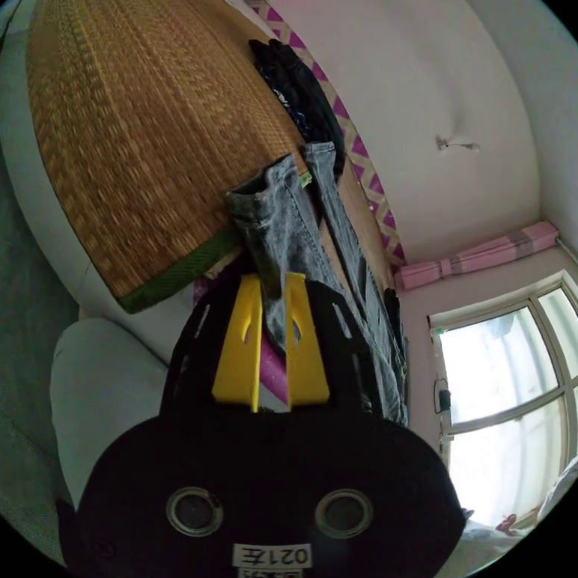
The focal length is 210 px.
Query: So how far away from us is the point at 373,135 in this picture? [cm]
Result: The point at 373,135 sits 155.2 centimeters from the camera.
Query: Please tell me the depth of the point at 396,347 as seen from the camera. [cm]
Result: From the viewpoint of this photo, the point at 396,347 is 86.5 centimeters away.
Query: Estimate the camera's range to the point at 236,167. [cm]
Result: The point at 236,167 is at a depth of 18.1 centimeters.
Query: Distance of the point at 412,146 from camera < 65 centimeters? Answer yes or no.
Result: no
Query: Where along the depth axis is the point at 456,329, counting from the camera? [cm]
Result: In camera coordinates, the point at 456,329 has a depth of 166.0 centimeters.
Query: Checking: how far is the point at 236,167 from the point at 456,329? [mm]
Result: The real-world distance between the point at 236,167 and the point at 456,329 is approximately 2289 millimeters.
